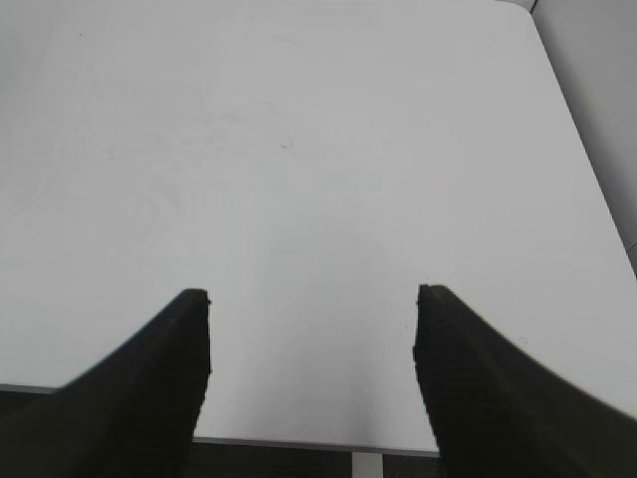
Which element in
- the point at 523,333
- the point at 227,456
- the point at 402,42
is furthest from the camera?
the point at 402,42

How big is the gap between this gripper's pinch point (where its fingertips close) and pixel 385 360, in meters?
0.256

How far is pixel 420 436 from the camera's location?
332 millimetres

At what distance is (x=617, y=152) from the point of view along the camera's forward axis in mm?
517

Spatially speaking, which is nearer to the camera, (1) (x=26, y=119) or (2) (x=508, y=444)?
(2) (x=508, y=444)

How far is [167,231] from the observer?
40.3 centimetres

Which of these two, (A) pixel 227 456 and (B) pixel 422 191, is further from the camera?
(B) pixel 422 191

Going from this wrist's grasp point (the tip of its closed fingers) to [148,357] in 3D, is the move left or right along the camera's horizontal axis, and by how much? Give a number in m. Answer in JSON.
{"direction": "left", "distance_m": 0.029}

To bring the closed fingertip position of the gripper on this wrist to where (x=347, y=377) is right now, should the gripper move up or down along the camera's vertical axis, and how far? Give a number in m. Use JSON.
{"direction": "down", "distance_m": 0.086}

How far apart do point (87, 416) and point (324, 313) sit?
0.313 metres

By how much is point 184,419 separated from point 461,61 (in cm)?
58.0

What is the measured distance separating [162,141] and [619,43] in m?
0.492

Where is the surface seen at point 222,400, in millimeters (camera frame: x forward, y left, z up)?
(330, 66, -121)

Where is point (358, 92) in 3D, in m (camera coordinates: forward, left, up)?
(0.537, -0.042, 0.141)

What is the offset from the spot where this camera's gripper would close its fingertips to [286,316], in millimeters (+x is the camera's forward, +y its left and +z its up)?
(250, 25, -47)

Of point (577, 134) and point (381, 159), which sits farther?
point (577, 134)

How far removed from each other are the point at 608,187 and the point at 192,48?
1.555 feet

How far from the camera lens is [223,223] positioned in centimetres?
41.4

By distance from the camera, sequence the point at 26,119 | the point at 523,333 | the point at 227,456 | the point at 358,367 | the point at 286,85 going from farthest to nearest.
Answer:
the point at 286,85
the point at 26,119
the point at 523,333
the point at 358,367
the point at 227,456

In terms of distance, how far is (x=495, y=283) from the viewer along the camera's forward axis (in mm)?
411

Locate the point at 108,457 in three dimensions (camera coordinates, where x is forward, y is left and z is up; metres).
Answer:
(0.064, 0.027, -0.031)

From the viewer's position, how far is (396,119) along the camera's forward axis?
1.697ft

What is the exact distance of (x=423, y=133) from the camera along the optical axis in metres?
0.510

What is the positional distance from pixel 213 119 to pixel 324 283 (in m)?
0.208

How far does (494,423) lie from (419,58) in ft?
1.854

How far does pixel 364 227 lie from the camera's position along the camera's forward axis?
43.0 cm

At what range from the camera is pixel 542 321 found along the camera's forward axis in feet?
1.297
